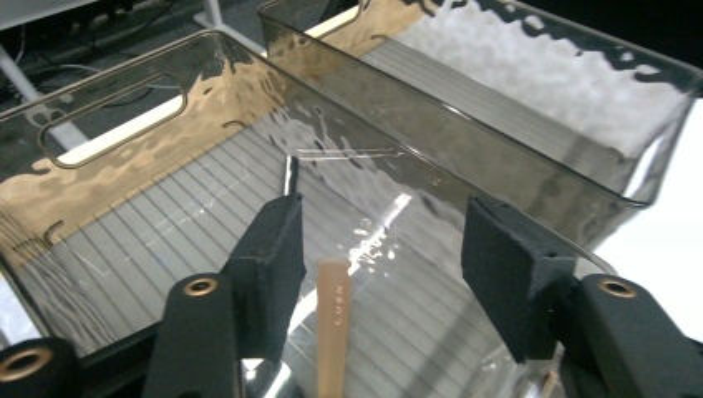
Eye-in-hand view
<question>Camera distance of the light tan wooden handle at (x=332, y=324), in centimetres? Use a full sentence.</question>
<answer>The z-distance from the camera to the light tan wooden handle at (x=332, y=324) is 18.0 centimetres.</answer>
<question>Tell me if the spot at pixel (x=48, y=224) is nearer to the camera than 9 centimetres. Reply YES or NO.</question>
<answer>NO</answer>
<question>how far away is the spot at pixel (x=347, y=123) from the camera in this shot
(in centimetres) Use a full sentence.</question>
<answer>From the lens, the spot at pixel (x=347, y=123) is about 19.6 centimetres away.</answer>
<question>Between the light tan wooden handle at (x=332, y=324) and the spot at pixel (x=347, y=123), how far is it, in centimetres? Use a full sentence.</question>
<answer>The direct distance between the spot at pixel (x=347, y=123) and the light tan wooden handle at (x=332, y=324) works out to 10.5 centimetres.</answer>
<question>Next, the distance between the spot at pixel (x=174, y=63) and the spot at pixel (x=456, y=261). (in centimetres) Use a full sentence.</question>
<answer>From the spot at pixel (x=174, y=63) to the spot at pixel (x=456, y=261) it is 21.2 centimetres.</answer>
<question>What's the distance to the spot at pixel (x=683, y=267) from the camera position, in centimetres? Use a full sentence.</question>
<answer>The spot at pixel (x=683, y=267) sits 22.9 centimetres from the camera.</answer>
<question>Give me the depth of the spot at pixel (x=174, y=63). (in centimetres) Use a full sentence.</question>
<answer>Along the camera's viewing axis, the spot at pixel (x=174, y=63) is 22.7 centimetres out.</answer>
